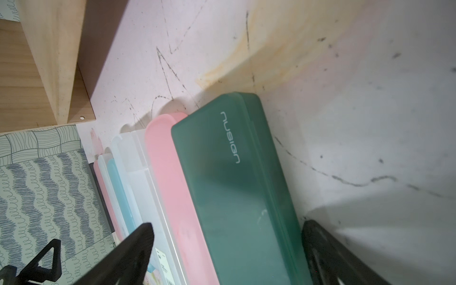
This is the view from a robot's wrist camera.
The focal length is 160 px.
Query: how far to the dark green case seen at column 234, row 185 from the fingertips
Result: Distance from the claw tips to the dark green case seen at column 234, row 185 is estimated at 27 millimeters.
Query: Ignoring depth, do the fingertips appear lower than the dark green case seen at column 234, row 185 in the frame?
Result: Yes.
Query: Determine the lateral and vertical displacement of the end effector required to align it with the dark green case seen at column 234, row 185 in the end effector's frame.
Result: The alignment correction needed for the dark green case seen at column 234, row 185 in gripper coordinates is 4 millimeters to the right and 26 millimeters up.
